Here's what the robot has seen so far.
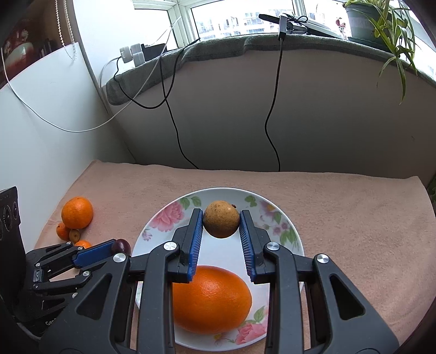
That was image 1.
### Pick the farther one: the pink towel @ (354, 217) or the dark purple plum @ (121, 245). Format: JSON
{"estimate": "pink towel"}

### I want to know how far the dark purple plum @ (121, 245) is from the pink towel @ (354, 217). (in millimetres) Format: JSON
{"estimate_mm": 267}

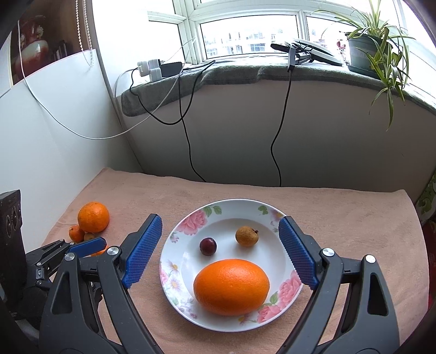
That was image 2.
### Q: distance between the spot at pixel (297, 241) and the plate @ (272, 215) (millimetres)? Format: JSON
{"estimate_mm": 137}

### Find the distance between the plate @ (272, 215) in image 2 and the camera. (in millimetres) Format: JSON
{"estimate_mm": 213}

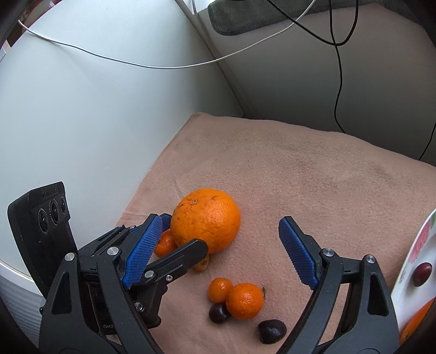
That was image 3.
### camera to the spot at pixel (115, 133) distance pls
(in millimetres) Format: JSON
{"estimate_mm": 226}

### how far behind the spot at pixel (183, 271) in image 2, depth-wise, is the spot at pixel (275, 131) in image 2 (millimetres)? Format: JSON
{"estimate_mm": 175}

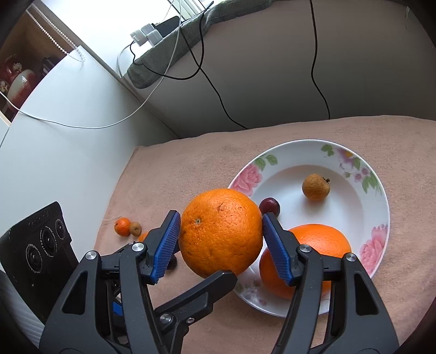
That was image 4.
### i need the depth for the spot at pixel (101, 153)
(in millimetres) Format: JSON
{"estimate_mm": 376}

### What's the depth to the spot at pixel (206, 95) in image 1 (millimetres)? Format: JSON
{"estimate_mm": 321}

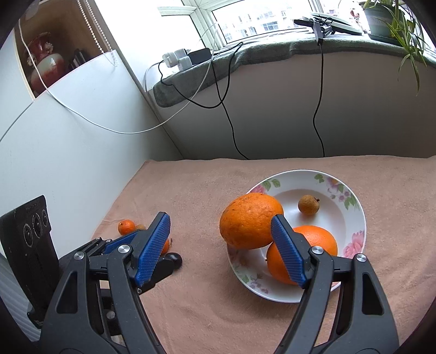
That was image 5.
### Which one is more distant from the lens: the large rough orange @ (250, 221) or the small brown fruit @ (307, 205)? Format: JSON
{"estimate": "small brown fruit"}

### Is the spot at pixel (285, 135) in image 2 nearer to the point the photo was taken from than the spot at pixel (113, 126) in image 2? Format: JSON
{"estimate": true}

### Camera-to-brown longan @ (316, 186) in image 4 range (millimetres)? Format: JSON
{"estimate_mm": 142}

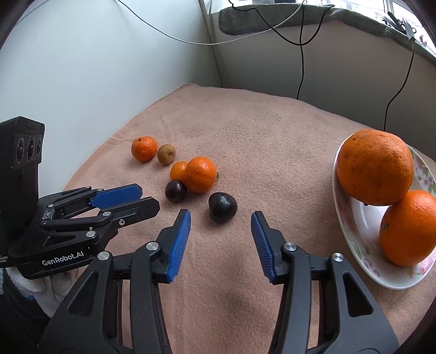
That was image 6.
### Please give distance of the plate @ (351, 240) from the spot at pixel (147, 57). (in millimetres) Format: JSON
{"estimate_mm": 442}

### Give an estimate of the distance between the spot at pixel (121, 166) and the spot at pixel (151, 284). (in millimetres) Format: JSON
{"estimate_mm": 236}

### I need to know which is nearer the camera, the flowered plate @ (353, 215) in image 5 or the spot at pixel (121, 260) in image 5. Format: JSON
{"estimate": "spot at pixel (121, 260) in image 5"}

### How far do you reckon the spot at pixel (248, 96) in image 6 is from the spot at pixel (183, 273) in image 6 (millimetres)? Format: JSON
{"estimate_mm": 292}

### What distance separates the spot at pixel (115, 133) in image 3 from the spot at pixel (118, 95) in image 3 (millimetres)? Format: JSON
{"estimate_mm": 63}

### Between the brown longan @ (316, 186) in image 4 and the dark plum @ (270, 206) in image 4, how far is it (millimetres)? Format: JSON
{"estimate_mm": 51}

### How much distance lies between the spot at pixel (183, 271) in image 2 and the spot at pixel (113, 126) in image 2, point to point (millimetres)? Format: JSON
{"estimate_mm": 510}

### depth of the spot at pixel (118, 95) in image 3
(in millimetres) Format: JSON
{"estimate_mm": 211}

